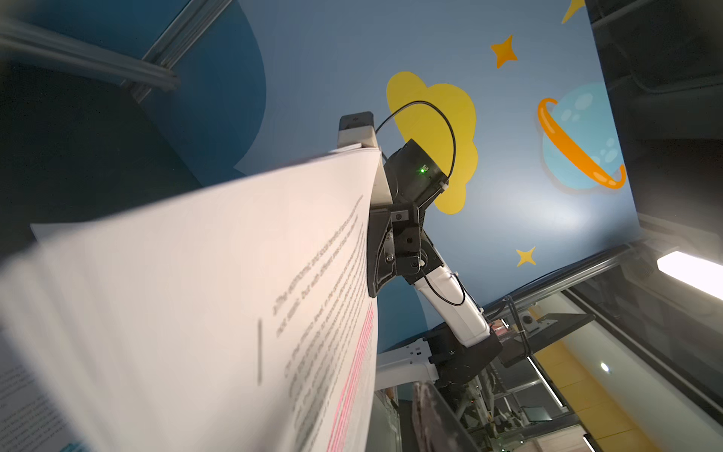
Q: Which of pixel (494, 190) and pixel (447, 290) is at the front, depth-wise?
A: Pixel (447, 290)
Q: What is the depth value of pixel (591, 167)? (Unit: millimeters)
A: Approx. 633 mm
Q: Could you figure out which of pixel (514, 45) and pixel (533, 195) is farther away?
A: Pixel (533, 195)
